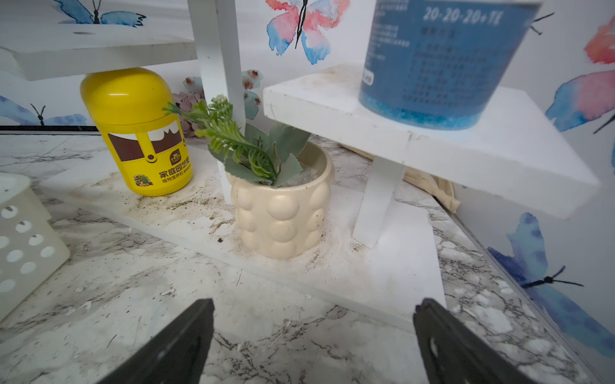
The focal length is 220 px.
The small potted plant located at 280,175 is positioned to the gripper's left.
From the fingertips, the distance to the yellow bottle located at 125,96 comes to 22.6 centimeters.
To be level with the small potted plant located at 280,175, the gripper must still advance 8.7 centimeters.
The up/down offset of the small potted plant located at 280,175 from the tool axis, in the end effector's frame, is 2.5 centimeters up.
